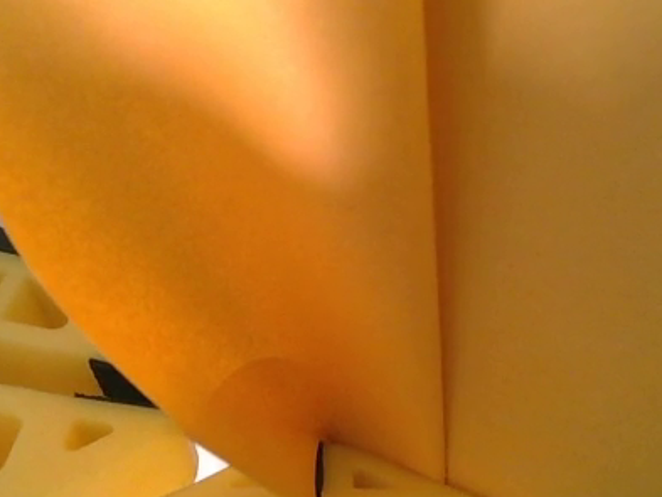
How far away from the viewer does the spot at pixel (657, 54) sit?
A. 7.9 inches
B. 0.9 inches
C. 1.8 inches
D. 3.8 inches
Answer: C. 1.8 inches
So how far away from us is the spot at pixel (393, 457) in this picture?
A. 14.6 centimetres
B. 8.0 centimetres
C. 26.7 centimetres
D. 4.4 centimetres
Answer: B. 8.0 centimetres
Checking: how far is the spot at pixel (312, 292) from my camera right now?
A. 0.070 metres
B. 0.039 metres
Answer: A. 0.070 metres
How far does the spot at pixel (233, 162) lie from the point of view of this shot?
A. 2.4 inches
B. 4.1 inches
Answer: A. 2.4 inches
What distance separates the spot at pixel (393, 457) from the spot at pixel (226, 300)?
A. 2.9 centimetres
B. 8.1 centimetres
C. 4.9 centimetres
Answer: A. 2.9 centimetres
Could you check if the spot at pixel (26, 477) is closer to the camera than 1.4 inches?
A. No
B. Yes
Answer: A. No
